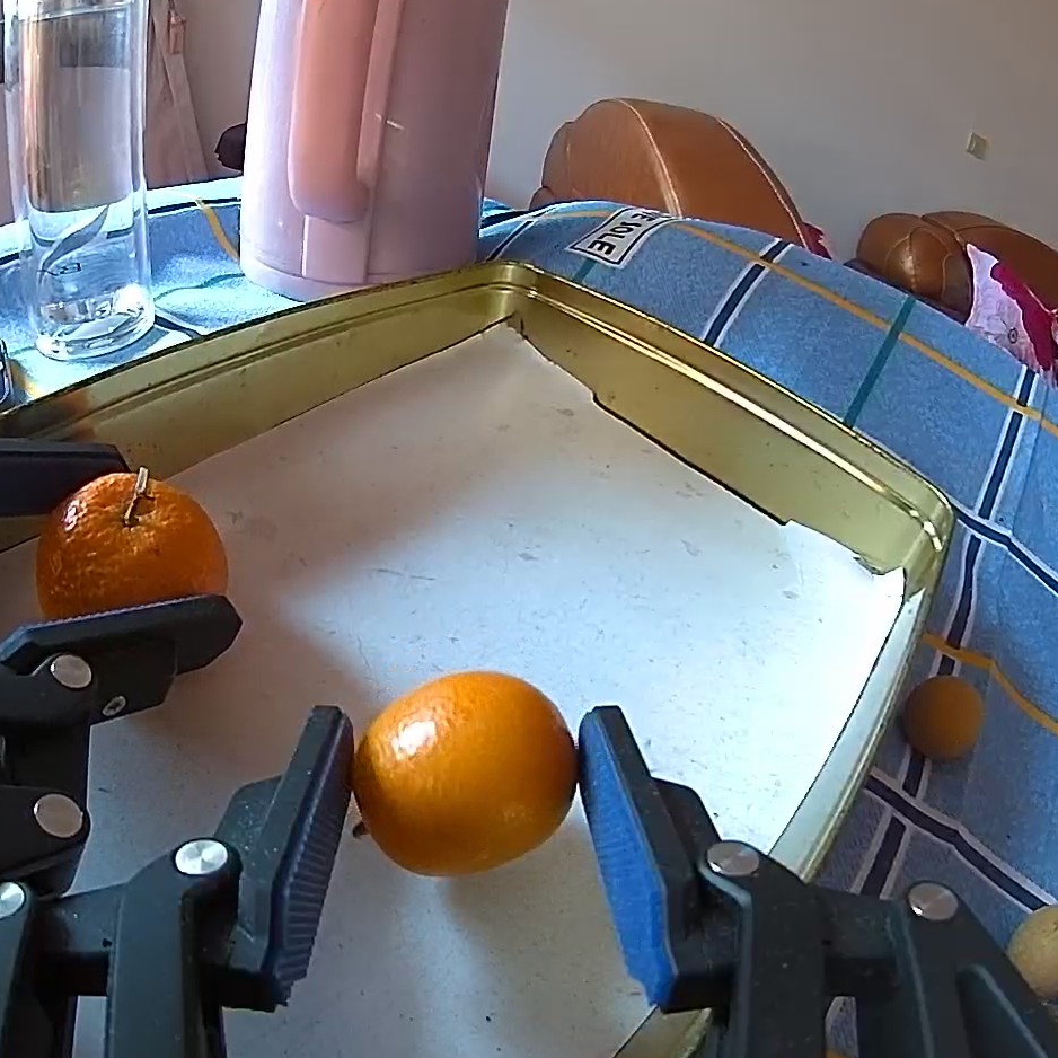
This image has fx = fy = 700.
width of the smooth orange in millimetres? Reply in plain English.
Answer:
The real width of the smooth orange is roughly 36 mm.
How far is the smooth orange from me, looking through this camera in millimetres? Reply in plain English.
Answer:
The range from the camera to the smooth orange is 100 mm.
